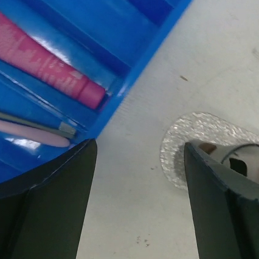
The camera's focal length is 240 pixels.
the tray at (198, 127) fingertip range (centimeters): 20.8
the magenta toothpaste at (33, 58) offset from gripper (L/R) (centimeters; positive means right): -11.7
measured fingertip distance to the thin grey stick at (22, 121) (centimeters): 17.6
